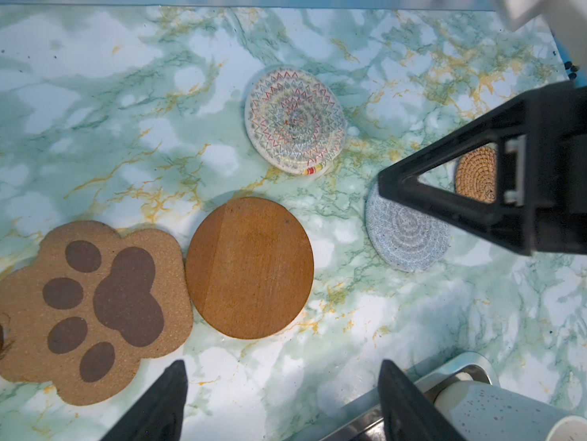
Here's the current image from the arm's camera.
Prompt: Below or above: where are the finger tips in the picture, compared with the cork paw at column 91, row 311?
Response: Below.

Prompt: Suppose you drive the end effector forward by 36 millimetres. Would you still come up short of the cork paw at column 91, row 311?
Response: Yes.

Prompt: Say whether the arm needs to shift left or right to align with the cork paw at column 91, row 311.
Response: Left.

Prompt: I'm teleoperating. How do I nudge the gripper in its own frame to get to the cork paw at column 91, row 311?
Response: 134 millimetres left, 52 millimetres down, 82 millimetres forward.

